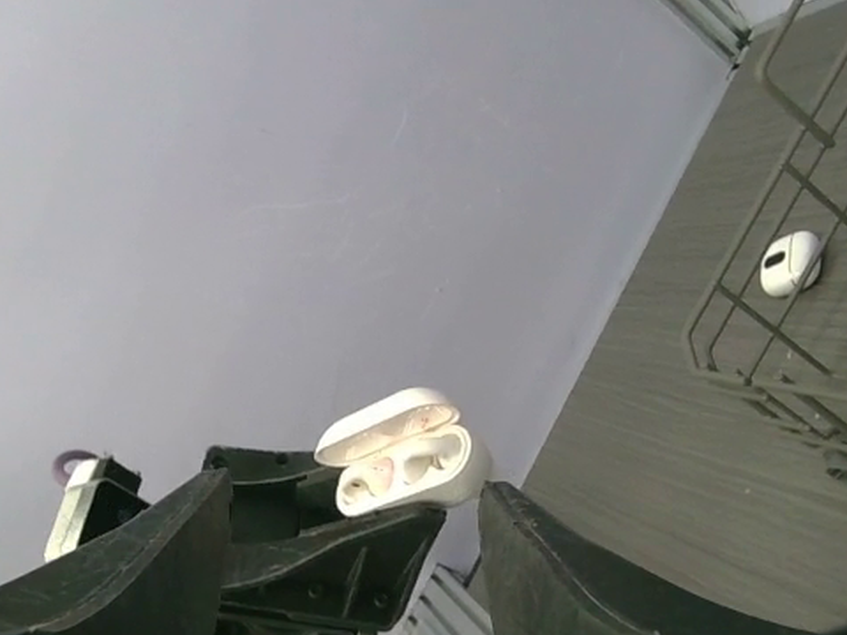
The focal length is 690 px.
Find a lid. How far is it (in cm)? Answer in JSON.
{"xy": [406, 413], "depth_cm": 24.8}
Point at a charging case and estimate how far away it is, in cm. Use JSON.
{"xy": [403, 452], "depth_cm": 25.4}
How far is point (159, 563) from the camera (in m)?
0.098
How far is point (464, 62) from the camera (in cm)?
74.2
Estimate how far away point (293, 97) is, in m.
0.700
